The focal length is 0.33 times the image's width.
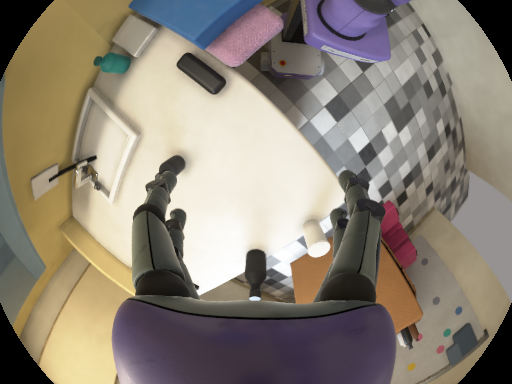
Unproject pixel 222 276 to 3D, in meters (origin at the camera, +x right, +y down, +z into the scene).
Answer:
(-0.179, 0.450, 0.806)

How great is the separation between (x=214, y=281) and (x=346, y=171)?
0.94 metres

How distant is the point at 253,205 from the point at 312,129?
3.253 ft

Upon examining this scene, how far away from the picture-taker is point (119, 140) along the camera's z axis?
462mm

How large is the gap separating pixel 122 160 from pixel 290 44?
1.12 m

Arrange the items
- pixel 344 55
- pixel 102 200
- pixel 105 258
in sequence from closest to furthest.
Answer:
1. pixel 344 55
2. pixel 102 200
3. pixel 105 258

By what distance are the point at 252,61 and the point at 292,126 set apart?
98.1 cm

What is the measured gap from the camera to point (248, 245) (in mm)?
685

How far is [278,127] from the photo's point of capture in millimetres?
464

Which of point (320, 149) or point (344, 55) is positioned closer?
point (344, 55)

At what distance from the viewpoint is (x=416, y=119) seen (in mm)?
1095

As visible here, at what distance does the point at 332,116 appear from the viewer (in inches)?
47.10

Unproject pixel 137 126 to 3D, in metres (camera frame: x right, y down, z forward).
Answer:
(-0.412, -0.228, 0.451)

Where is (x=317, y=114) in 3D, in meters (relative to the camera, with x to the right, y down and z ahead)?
(0.497, -0.627, 1.198)

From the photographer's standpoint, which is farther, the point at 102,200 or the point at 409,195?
the point at 409,195

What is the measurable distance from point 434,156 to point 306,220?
229.2 cm

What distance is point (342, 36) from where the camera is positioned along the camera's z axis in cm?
27.7

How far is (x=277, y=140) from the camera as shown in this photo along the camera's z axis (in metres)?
0.48

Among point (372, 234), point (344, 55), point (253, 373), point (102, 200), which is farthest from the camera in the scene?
point (102, 200)

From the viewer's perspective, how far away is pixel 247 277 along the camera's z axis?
1.926 ft

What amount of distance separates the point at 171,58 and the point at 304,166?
1.815 feet

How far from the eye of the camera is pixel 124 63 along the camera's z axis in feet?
1.02

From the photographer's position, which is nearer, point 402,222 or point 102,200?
point 102,200
